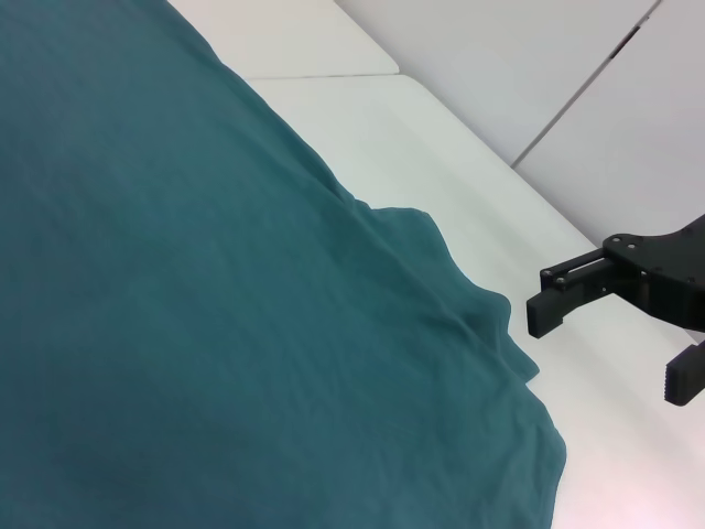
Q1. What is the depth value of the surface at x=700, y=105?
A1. 0.674 m

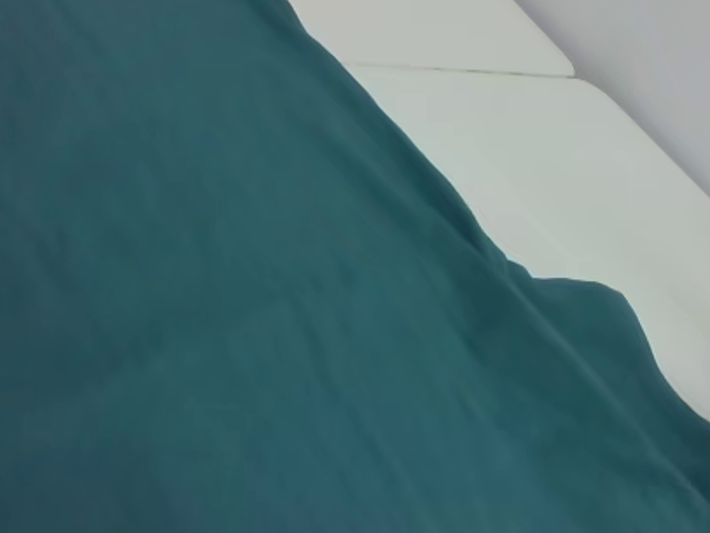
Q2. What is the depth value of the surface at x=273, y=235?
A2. 0.437 m

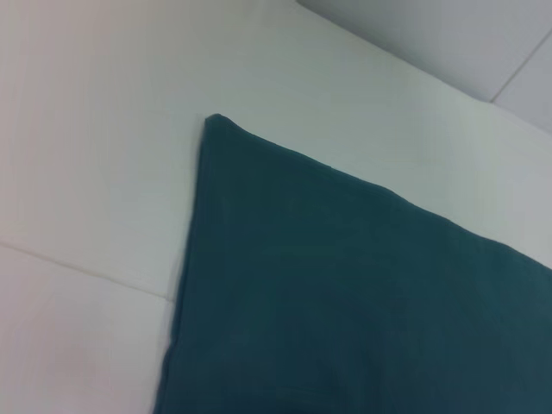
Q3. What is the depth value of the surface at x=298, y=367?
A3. 0.307 m

